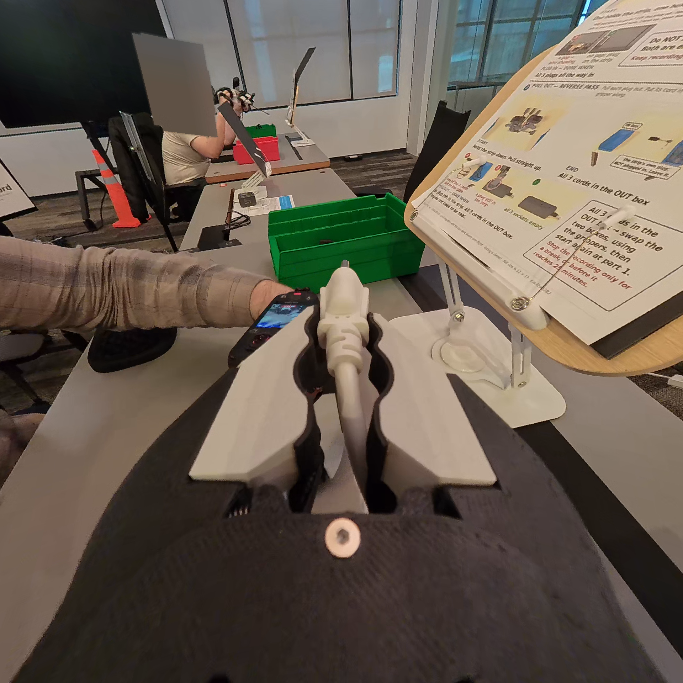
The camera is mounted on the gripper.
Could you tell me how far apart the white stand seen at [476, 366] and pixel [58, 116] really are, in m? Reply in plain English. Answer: The Euclidean distance from the white stand seen at [476, 366] to pixel [58, 116] measures 4.28 m.
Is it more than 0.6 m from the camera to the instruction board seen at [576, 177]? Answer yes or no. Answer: No.
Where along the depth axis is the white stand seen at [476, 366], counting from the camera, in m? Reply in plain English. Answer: The white stand seen at [476, 366] has a depth from the camera of 0.39 m.
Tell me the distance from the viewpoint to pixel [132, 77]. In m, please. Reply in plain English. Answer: In this image, the depth of pixel [132, 77] is roughly 2.67 m.
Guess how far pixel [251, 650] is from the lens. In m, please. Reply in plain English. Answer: Looking through the camera, pixel [251, 650] is about 0.04 m away.
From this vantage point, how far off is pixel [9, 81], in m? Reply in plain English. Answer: Pixel [9, 81] is at a depth of 2.50 m.
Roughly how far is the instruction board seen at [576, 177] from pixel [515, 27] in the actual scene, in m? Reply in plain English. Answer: As the crow flies, the instruction board seen at [576, 177] to pixel [515, 27] is 6.48 m.
